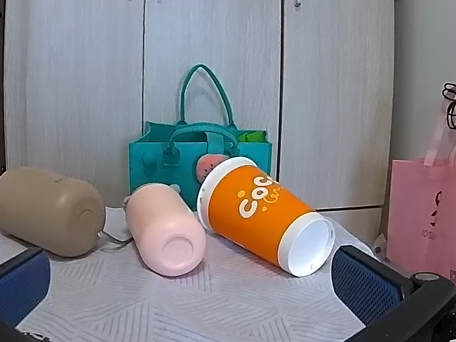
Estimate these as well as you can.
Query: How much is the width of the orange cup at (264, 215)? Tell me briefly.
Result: Roughly 2.8 inches.
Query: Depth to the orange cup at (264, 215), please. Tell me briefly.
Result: 15.5 inches, roughly.
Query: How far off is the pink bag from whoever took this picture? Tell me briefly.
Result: It's roughly 32.2 inches from the lens.
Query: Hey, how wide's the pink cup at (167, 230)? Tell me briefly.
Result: It's about 2.3 inches across.
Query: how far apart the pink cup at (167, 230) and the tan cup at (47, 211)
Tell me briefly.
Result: 4.5 inches
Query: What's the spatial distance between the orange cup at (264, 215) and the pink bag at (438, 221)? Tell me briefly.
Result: That's roughly 24.9 inches.
